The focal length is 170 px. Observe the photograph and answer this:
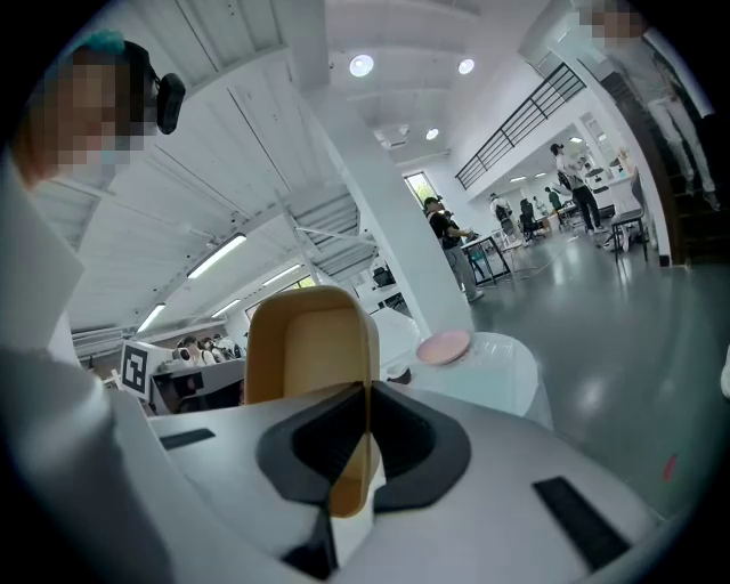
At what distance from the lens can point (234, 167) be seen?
132.2 cm

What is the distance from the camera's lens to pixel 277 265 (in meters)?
3.856

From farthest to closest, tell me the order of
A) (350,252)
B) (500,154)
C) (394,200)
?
(500,154) > (350,252) > (394,200)

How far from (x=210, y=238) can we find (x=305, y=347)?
8.388ft

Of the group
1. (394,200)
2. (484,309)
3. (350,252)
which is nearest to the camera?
(394,200)

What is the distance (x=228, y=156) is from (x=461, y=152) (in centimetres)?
700.9

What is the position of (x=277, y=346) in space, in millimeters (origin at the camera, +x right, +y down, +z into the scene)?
(-81, 47, 142)

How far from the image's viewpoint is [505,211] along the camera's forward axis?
3.338 meters

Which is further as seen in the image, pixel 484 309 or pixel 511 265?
pixel 511 265

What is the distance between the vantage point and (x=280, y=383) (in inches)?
5.40

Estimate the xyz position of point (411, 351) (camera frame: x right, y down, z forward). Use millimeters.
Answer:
(303, 396, 1133)

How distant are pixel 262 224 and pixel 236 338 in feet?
13.653

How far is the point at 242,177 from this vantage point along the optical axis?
4.933 feet

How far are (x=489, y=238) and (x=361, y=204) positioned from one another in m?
2.526

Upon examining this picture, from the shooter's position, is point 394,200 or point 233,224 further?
point 233,224

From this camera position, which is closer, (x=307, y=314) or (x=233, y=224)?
(x=307, y=314)

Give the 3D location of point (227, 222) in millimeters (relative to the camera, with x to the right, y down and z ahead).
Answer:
(-2021, -1034, 1999)

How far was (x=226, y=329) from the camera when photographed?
4.537 meters

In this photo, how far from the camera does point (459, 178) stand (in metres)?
5.060

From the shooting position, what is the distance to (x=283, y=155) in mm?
1538

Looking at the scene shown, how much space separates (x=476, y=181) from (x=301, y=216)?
21.578ft

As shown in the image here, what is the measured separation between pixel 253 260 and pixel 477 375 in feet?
13.502

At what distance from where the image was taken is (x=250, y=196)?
1849 millimetres
